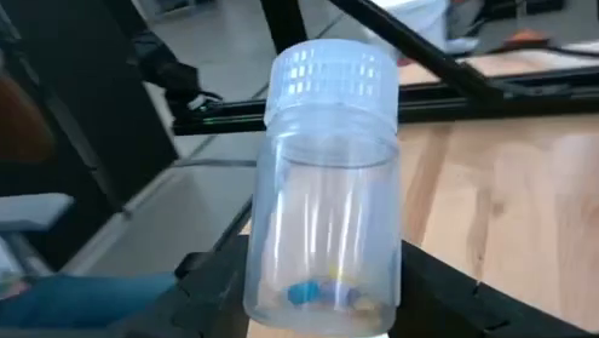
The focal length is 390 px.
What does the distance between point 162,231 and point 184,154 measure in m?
0.893

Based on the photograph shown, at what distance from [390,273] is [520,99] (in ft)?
1.376

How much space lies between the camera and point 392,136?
0.092 metres

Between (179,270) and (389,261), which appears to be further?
(179,270)

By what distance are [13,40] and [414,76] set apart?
182.8 centimetres

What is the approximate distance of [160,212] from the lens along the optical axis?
220.3cm

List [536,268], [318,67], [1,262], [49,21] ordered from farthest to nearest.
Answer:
[49,21] > [1,262] > [536,268] > [318,67]

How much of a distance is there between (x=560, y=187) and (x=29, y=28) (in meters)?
2.091

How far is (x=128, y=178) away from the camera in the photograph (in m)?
2.252

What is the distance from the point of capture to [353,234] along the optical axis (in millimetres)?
81

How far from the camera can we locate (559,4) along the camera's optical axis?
2.834 m

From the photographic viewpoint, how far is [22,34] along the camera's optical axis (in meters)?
1.676

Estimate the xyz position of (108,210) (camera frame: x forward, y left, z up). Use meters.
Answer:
(2.129, 1.084, -0.232)

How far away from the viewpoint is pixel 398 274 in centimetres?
8.4

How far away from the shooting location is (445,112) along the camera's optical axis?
0.472 m

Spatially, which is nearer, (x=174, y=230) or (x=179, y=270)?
(x=179, y=270)

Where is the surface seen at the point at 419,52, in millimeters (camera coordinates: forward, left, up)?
(444, -131, 127)

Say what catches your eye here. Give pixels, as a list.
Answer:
- clear medicine bottle [332, 192]
